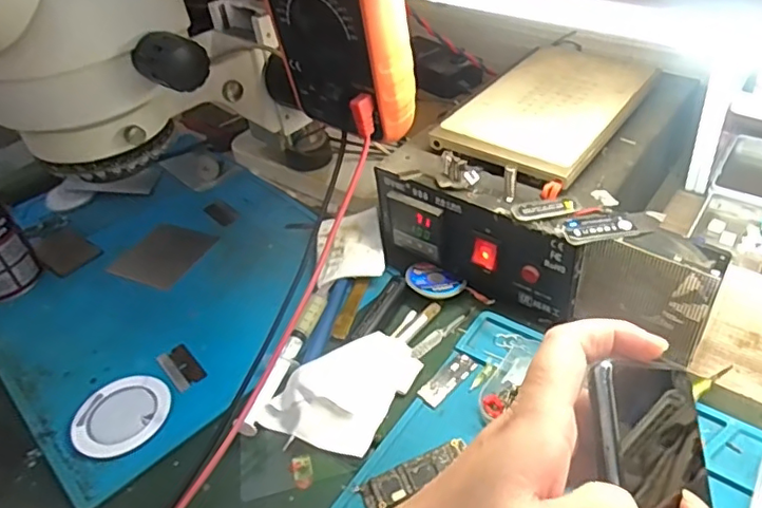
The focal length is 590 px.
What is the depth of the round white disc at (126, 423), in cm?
37.6
